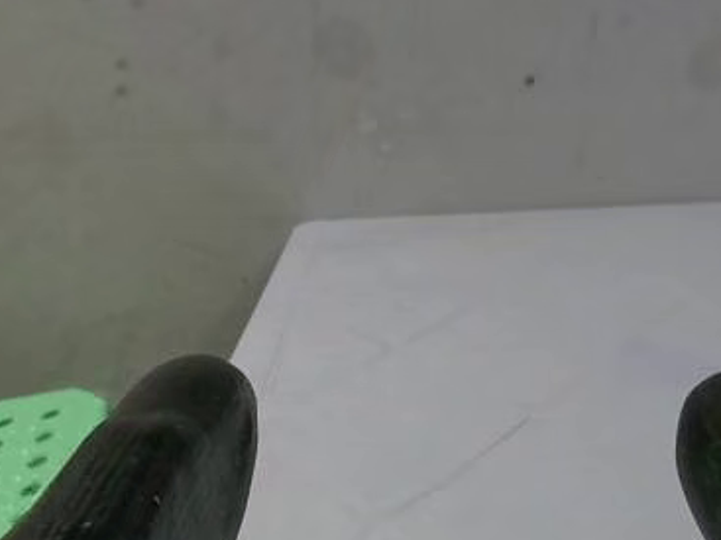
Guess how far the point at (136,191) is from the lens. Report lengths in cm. 81.2 cm.
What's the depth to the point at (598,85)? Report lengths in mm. 801 mm.
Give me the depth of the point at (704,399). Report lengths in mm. 94 mm.
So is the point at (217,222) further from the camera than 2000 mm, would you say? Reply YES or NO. NO.
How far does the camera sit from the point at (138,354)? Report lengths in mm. 849 mm.
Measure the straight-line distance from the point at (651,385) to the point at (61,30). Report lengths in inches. 25.3 in.
